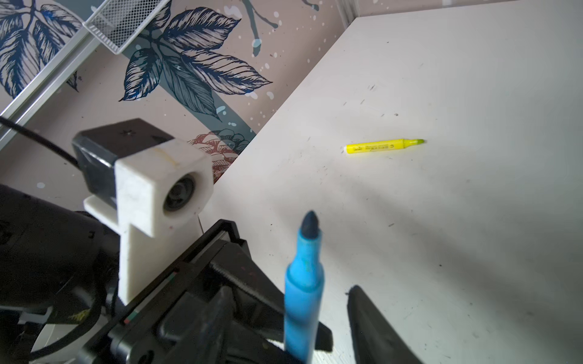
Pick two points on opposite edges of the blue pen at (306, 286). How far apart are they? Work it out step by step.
Actual size ≈ 1.3 cm
Opposite edges: (285, 285), (323, 288)
Apparent size = √((323 − 285)² + (288 − 285)²) = 38 px
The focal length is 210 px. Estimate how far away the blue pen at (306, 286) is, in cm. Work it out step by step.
Distance = focal length × actual size / apparent size = 210 × 1.3 / 38 = 7.2 cm
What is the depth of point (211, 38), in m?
0.501
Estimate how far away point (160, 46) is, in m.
0.459
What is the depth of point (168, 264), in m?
0.125
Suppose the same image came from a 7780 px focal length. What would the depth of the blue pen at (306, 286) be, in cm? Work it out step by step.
Distance = focal length × actual size / apparent size = 7780 × 1.3 / 38 = 266.2 cm
